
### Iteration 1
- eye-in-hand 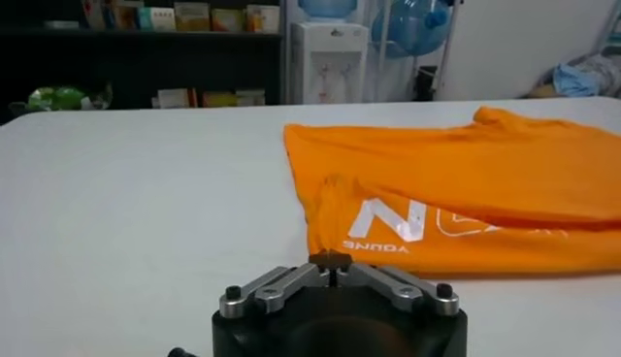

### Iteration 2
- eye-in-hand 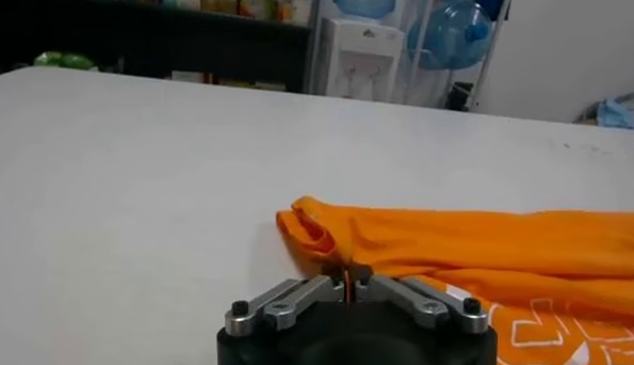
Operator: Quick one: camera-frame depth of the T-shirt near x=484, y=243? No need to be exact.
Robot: 1 foot
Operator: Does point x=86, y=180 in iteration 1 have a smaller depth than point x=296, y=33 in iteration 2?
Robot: yep
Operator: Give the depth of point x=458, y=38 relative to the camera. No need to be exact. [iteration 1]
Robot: 6 feet
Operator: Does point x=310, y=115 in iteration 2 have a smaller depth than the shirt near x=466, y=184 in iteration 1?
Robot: nope
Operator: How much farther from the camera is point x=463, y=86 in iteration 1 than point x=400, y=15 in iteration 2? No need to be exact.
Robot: 1 foot
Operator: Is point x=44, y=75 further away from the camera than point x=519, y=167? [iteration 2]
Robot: yep
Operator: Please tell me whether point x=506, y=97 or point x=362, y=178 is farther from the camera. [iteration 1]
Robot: point x=506, y=97
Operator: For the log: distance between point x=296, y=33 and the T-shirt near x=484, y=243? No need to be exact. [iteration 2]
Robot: 5 feet
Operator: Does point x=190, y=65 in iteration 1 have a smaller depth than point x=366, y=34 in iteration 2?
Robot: nope
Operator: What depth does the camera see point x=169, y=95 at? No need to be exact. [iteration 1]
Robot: 5 feet
